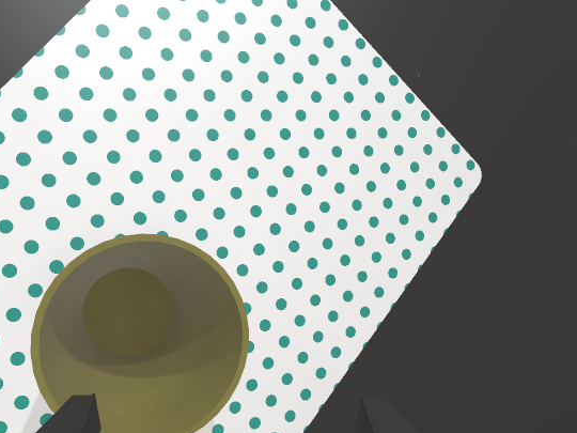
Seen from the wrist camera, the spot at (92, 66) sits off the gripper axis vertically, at 0.05 meters up.
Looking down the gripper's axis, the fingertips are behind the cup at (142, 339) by 0.15 meters.
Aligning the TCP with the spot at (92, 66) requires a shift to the left.
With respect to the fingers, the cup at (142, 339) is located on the left.
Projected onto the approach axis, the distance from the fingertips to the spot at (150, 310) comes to 0.16 meters.
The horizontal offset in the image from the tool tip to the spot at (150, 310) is 0.05 meters left.
